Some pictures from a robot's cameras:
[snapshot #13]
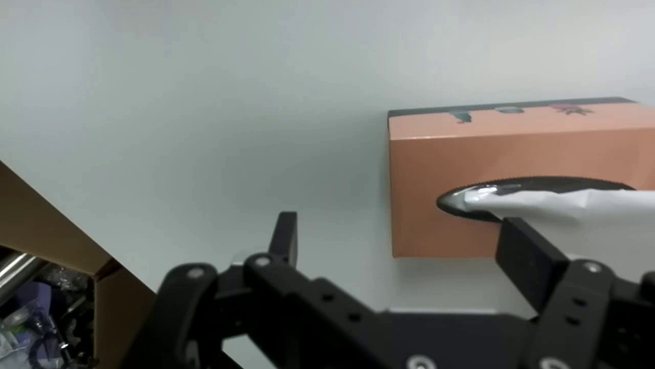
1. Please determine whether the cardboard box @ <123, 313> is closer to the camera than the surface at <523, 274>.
no
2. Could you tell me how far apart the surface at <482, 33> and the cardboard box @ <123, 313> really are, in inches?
Around 43.8 inches.
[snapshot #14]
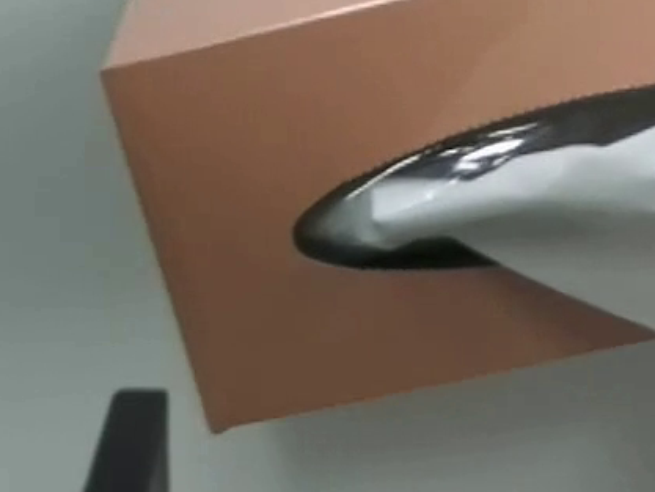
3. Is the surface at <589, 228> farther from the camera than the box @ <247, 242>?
no
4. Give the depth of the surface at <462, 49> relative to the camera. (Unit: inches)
The depth is 11.8 inches.
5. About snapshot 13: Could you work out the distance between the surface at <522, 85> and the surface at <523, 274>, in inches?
~12.6 inches
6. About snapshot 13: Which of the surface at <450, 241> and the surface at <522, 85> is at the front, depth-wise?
The surface at <450, 241> is the nearer one.
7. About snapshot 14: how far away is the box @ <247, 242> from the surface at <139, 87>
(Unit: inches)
Roughly 2.0 inches.
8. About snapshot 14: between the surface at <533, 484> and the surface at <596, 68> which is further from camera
The surface at <533, 484> is further away.
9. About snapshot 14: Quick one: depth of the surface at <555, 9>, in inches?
Roughly 11.7 inches from the viewpoint.
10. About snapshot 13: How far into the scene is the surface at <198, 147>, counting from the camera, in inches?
The depth is 18.5 inches.
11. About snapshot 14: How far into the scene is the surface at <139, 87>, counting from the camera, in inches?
It's roughly 11.7 inches from the lens.
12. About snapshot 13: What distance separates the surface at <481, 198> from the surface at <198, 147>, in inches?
Around 13.3 inches, point to point.
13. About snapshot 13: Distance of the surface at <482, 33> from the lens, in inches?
15.1 inches from the camera.
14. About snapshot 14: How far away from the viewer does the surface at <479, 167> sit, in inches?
It's 11.7 inches away.
